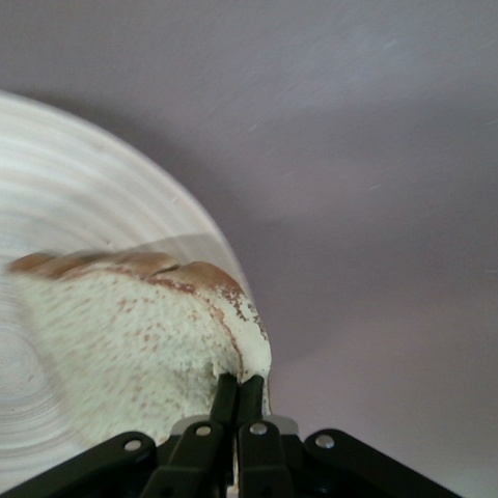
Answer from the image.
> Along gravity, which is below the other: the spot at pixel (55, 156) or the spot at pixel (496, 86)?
It's the spot at pixel (496, 86).
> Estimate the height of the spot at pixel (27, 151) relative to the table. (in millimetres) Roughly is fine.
It's 35mm up.
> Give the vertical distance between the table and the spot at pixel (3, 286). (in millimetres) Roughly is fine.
Its height is 25mm.
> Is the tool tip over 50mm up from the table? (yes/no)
Yes.
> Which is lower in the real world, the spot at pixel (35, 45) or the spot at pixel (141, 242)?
The spot at pixel (35, 45) is lower.
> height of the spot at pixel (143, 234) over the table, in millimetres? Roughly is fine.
Its height is 32mm.
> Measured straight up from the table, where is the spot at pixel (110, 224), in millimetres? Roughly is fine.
It's 31mm up.
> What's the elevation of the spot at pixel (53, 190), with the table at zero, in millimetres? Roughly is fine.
Its height is 30mm.
